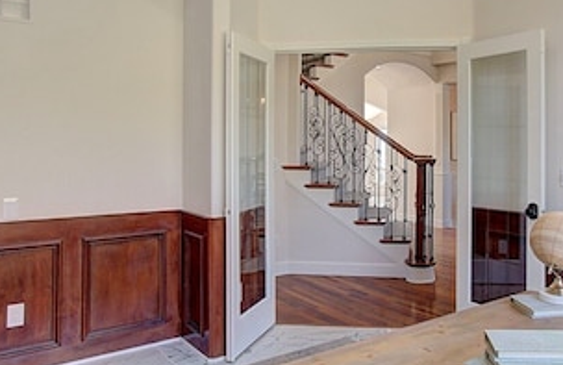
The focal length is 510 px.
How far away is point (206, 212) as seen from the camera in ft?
11.2

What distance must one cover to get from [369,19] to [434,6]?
49cm

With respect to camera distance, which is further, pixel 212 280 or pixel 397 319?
pixel 397 319

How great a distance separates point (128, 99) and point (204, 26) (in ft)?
2.29

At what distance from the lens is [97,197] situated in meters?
3.54

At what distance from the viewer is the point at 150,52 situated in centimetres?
360

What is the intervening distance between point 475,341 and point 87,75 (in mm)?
2867

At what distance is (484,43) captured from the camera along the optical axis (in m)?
3.23

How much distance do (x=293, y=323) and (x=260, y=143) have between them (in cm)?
142

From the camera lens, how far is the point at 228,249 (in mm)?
3409

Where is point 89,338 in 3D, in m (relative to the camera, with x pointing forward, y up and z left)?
(3.55, -0.95, 1.14)

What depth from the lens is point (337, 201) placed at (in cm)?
557

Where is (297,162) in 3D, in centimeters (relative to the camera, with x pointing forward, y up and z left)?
(591, 25, -22)

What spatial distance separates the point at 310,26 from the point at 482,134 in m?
1.51

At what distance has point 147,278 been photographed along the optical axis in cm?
369

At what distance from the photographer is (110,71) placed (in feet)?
11.5

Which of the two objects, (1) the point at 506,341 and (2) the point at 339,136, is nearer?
(1) the point at 506,341

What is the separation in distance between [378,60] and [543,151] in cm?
456

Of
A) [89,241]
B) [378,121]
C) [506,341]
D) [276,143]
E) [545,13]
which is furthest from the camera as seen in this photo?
[378,121]

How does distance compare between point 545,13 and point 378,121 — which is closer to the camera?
point 545,13

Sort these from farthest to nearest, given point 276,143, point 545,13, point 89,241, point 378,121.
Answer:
point 378,121 > point 276,143 > point 89,241 > point 545,13

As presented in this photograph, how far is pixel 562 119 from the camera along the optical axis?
9.41ft

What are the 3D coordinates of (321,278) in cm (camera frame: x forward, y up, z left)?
(541, -98, -45)
